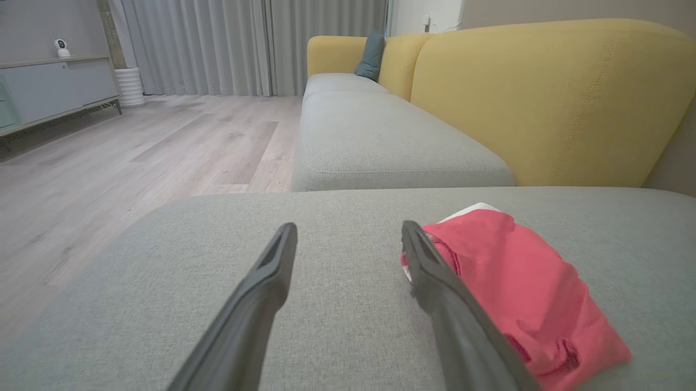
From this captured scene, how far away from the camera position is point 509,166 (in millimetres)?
735

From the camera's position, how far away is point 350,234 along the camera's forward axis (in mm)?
329

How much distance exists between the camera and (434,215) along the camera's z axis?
0.368 m

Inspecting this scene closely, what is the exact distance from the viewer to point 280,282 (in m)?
0.081

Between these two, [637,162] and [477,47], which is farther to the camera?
[477,47]

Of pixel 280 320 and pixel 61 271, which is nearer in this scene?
pixel 280 320

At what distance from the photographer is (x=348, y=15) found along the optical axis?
122.39 inches

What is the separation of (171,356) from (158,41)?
4084mm

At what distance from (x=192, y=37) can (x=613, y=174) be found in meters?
3.961

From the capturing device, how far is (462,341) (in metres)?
0.061

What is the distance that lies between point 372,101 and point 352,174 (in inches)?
29.21

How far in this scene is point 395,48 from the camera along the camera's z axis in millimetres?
1816

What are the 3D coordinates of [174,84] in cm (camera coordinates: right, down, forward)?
(-218.1, -154.4, 326.7)

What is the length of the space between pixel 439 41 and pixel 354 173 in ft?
3.368

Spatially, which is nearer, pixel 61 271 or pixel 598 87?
pixel 598 87

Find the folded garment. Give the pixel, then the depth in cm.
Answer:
(522, 288), 20.3 cm

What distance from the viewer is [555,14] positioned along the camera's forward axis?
3.051 feet

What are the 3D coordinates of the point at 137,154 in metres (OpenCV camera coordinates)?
(-1.253, -0.316, 1.549)
